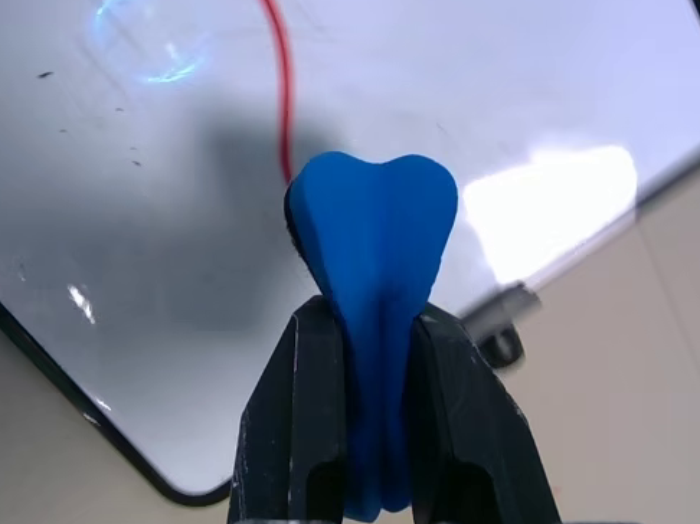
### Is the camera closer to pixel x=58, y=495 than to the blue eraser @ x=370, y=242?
No.

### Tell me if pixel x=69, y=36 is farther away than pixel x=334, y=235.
Yes.

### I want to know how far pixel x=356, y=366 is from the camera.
10.4 cm.

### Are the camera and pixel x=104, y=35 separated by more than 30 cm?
No.

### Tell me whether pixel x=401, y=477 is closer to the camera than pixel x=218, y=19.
Yes.

